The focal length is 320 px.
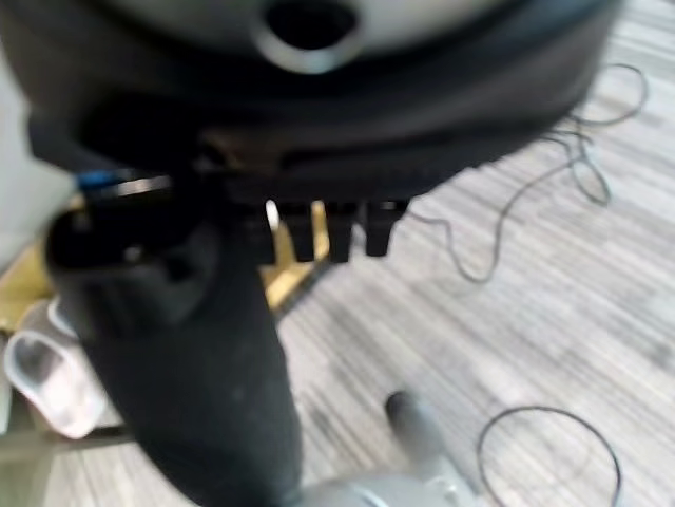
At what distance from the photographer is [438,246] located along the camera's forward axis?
2.033 ft

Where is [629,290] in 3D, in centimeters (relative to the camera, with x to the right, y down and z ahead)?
(45.4, 4.3, 48.6)

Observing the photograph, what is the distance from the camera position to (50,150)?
4.9cm

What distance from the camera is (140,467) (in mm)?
688

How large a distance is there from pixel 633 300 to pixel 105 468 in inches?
42.70

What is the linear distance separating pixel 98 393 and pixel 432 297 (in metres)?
0.529

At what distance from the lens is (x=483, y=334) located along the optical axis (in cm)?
53.7

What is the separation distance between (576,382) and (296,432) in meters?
0.558

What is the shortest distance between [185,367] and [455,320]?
566 millimetres

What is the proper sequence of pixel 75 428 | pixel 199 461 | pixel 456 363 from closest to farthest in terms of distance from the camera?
1. pixel 199 461
2. pixel 75 428
3. pixel 456 363

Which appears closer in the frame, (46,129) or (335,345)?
(46,129)

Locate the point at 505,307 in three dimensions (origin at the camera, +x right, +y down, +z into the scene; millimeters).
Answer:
(290, 76, 539)

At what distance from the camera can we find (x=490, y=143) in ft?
0.172

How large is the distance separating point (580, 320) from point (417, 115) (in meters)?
0.595

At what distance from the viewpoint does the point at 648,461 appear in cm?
41.4

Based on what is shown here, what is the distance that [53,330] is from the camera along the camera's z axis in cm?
45.4

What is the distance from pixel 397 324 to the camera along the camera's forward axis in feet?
1.950

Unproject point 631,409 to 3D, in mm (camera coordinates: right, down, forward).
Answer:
(416, 205, 439)

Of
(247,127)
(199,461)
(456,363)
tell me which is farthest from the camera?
(456,363)

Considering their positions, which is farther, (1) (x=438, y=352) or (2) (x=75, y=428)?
(1) (x=438, y=352)

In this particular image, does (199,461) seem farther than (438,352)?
No

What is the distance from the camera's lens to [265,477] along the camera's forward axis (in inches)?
2.89

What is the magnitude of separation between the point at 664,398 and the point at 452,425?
0.289 meters
